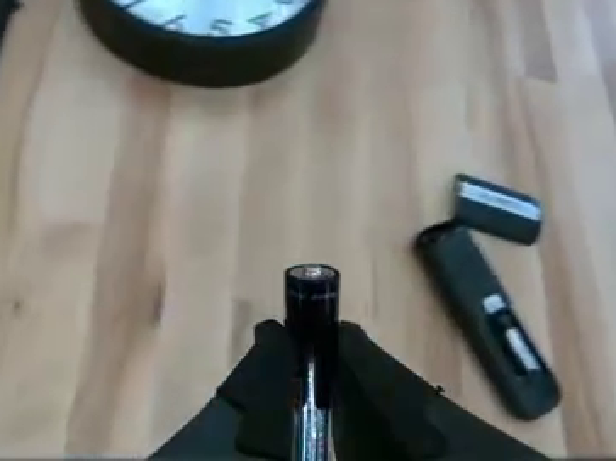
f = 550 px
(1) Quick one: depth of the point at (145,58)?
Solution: It's 41.2 centimetres away.
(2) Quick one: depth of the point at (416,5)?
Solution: It's 52.4 centimetres away.
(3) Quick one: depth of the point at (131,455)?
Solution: It's 29.6 centimetres away.
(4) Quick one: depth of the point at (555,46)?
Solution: It's 54.2 centimetres away.
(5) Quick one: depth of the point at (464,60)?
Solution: It's 50.4 centimetres away.
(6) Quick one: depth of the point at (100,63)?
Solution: It's 41.3 centimetres away.
